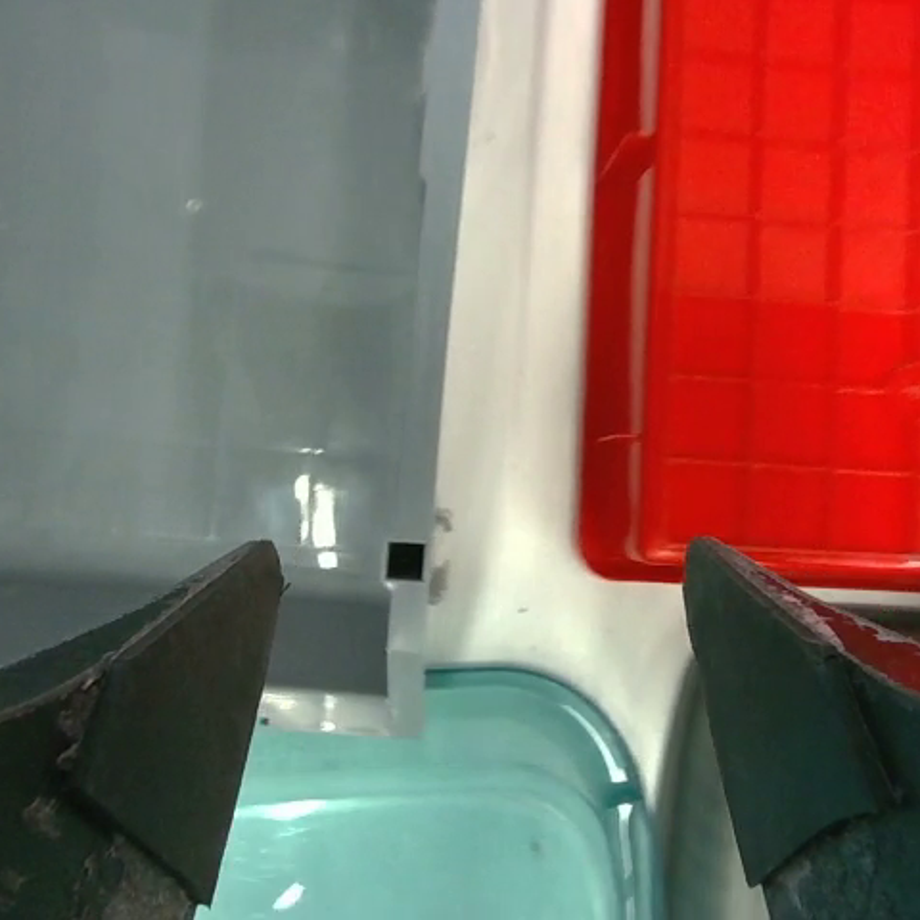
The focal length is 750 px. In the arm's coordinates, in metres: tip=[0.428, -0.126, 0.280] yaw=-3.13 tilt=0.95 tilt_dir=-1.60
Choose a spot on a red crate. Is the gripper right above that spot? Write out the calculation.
Red crate: at (838, 355)
Going straight down, the gripper lands at: (460, 528)
Error right in the image ≈ 0.176 m
Error up in the image ≈ 0.080 m
Image right, in the arm's axes = (cos(yaw), sin(yaw)) = (cos(-3.13), sin(-3.13)) = (-1.000, -0.012)
Image up, in the arm's axes = (-sin(yaw), cos(yaw)) = (0.012, -1.000)
Move = error right × image right + error up × image up = 0.176 × (-1.000, -0.012) + 0.080 × (0.012, -1.000) = (-0.175, -0.082) m
New position = tip + move = (0.428, -0.126) + (-0.175, -0.082) = (0.253, -0.208) m
Length of the move = √((-0.175)² + (-0.082)²) = 0.193 m
Lined up (within 0.02 m)? 0.193 ≥ 0.02, so no
